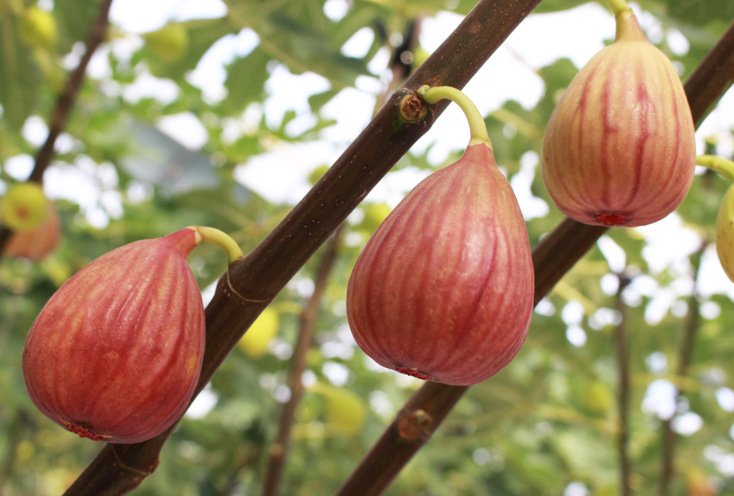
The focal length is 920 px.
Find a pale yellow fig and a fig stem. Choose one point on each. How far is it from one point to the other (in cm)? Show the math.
Pale yellow fig: pixel (620, 136), depth ≈ 24.8 cm
Fig stem: pixel (464, 106), depth ≈ 24.8 cm
Offset in the image plane ≈ 4.3 cm
Depth offset = 24.8 - 24.8 = 0.0 cm
Straight-line distance = √(offset in the image plane² + depth offset²) = √(4.3² + 0.0²) = 4.3 cm
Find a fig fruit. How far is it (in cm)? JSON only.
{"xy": [448, 273], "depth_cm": 22.5}
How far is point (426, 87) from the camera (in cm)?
25.3
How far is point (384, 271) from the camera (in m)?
0.23
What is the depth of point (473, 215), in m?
0.23
